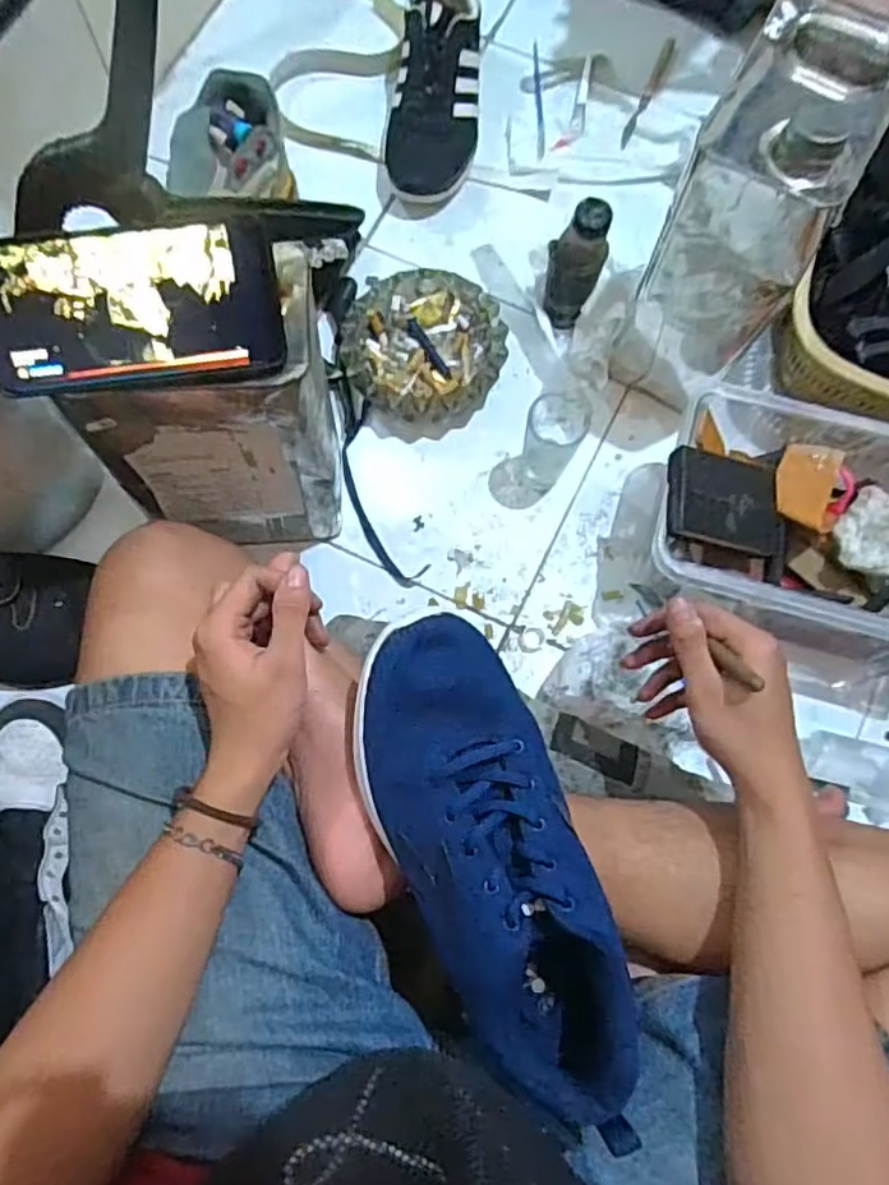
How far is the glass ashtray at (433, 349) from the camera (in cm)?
67.1
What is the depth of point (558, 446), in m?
0.604
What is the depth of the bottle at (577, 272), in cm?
64.2
